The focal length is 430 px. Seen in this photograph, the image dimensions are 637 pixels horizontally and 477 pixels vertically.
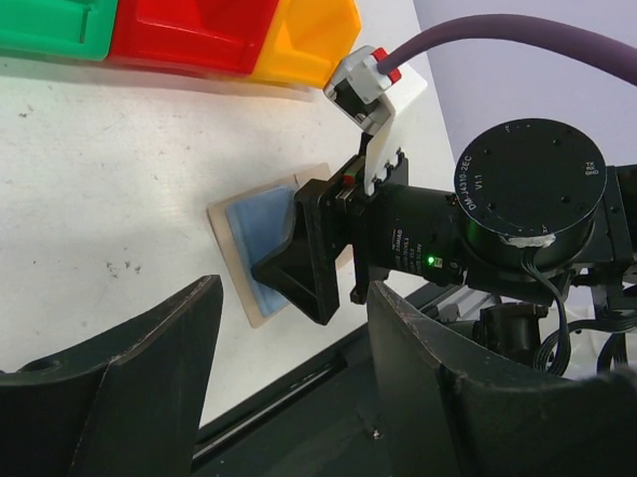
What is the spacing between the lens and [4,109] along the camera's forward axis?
0.22 metres

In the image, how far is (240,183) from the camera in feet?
1.15

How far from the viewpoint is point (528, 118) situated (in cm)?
17.8

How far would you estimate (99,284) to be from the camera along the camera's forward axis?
246 millimetres

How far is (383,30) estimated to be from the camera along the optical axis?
0.64m

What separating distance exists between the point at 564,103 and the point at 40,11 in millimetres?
746

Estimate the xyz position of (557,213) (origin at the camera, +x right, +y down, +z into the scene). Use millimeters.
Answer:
(92, -10, 164)

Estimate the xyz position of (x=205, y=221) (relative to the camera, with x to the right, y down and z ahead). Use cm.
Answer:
(-8.5, -1.3, 31.5)

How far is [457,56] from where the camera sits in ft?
2.56

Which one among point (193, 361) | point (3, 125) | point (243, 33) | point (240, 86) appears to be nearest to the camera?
point (193, 361)

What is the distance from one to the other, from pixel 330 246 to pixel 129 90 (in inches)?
6.89

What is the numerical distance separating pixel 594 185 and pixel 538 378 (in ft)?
0.41

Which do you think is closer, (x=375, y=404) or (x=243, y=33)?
(x=243, y=33)

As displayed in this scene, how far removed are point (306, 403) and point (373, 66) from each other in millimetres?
278

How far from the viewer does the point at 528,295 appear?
0.754ft

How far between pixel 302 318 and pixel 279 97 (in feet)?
0.70

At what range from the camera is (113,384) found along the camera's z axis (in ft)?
0.23

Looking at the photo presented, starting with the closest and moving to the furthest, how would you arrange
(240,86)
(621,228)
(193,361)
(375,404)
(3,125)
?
(193,361) < (621,228) < (3,125) < (240,86) < (375,404)

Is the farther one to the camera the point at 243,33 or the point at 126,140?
the point at 243,33

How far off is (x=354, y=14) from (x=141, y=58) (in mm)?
222

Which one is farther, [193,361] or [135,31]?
[135,31]

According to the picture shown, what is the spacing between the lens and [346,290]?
44.2 centimetres

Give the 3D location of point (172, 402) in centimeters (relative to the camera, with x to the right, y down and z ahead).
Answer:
(-3.5, 3.9, 9.9)
